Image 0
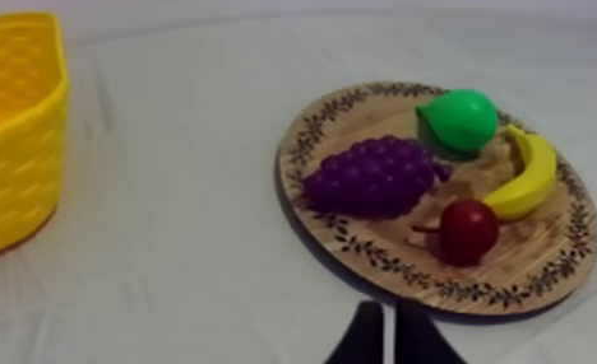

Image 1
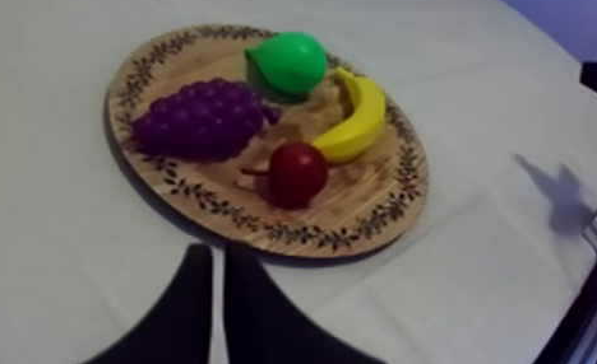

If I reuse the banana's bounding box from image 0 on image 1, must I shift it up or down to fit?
Up.
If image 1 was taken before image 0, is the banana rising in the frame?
No.
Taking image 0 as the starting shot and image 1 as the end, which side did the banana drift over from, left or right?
Right.
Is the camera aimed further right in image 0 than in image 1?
No.
